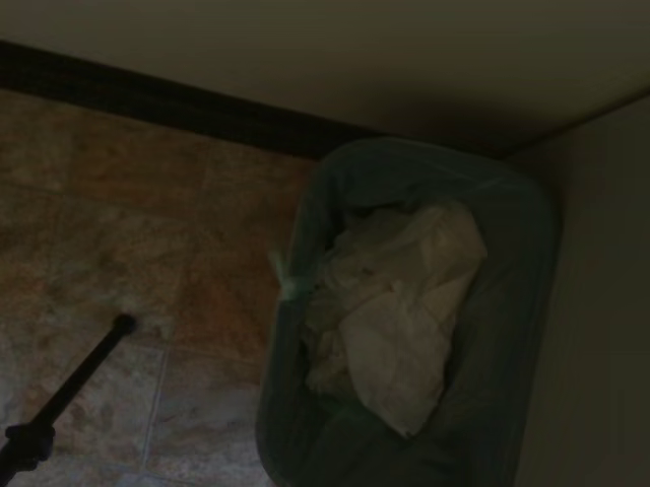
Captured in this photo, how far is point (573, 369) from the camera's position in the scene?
54.7 centimetres

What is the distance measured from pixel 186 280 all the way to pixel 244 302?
100mm

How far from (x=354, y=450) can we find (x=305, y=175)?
0.47 m

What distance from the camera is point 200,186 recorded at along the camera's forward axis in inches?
38.84

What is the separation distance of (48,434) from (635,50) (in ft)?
2.13

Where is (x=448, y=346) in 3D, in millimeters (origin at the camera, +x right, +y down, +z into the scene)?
(146, 126, 775)

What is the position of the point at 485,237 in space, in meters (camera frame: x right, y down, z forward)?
(0.189, -0.012, 0.758)

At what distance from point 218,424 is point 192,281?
0.23m

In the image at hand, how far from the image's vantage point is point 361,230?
85.1 cm

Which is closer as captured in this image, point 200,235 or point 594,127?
point 594,127

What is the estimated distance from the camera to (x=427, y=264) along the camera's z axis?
0.82 metres

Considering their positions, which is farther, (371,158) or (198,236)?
(198,236)

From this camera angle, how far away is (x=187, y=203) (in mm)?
985

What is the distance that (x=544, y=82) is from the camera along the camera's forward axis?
0.58 meters

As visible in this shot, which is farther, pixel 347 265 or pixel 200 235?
pixel 200 235

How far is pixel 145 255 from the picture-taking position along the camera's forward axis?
3.219 ft

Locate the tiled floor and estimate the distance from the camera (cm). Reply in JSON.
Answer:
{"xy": [103, 233], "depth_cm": 97.9}

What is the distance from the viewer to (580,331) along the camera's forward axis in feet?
1.80
